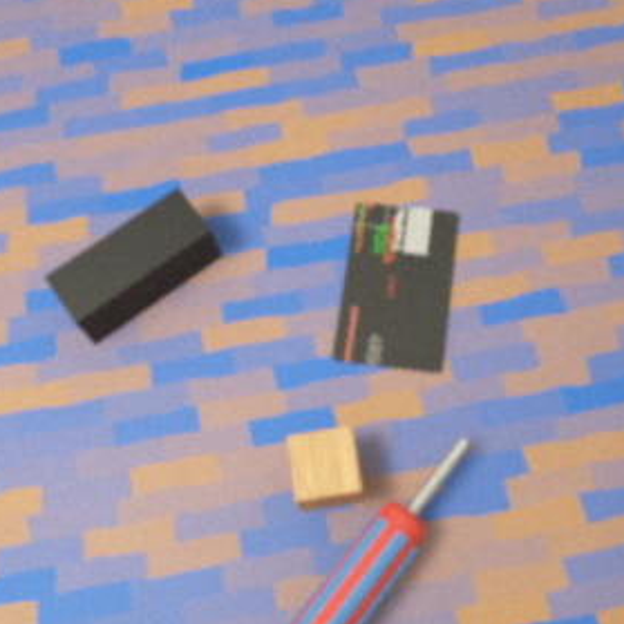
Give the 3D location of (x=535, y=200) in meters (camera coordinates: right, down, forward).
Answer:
(0.115, -0.058, 0.501)

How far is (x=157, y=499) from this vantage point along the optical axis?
467 millimetres

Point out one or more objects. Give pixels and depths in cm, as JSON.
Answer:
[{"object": "screwdriver", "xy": [361, 578], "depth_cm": 42.5}, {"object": "block", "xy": [135, 267], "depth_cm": 47.2}, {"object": "card", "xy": [396, 287], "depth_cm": 49.1}, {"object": "cube", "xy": [325, 468], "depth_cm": 43.6}]

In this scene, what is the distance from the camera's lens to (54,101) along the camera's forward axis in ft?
1.796

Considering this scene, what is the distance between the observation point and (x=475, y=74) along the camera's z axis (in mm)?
530

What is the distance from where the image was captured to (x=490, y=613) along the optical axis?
437 mm

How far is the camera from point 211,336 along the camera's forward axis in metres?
0.492

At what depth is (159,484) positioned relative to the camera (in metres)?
0.470

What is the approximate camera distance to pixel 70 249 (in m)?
0.515

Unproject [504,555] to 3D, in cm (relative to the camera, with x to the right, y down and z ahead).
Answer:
(8.5, 10.7, 44.4)

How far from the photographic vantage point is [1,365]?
1.629ft
